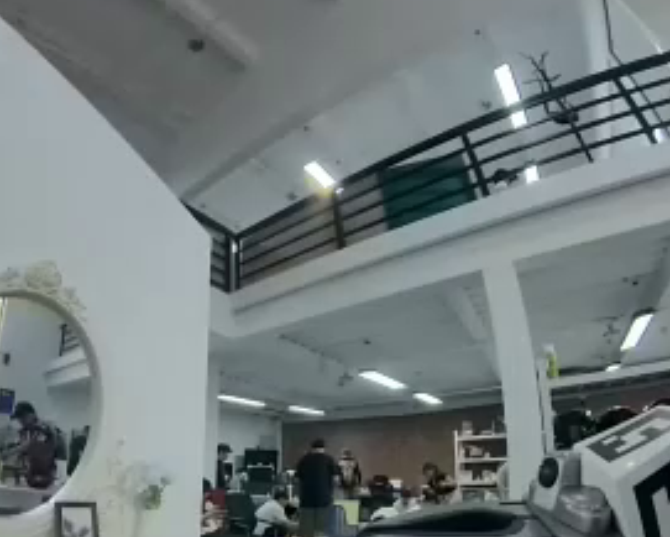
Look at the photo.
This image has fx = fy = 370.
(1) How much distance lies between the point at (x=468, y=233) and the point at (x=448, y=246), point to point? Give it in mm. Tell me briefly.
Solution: Straight-line distance, the point at (x=468, y=233) to the point at (x=448, y=246): 171 mm.
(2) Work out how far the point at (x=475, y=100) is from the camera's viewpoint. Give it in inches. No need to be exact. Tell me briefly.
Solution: From where the picture was taken, the point at (x=475, y=100) is about 209 in away.
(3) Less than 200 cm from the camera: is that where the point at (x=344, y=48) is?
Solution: No.
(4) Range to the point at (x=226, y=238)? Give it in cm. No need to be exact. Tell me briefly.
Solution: From where the picture was taken, the point at (x=226, y=238) is about 441 cm away.
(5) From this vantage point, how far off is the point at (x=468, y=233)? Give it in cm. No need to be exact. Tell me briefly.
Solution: From the viewpoint of this photo, the point at (x=468, y=233) is 302 cm away.
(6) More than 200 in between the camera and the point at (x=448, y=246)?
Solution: No.
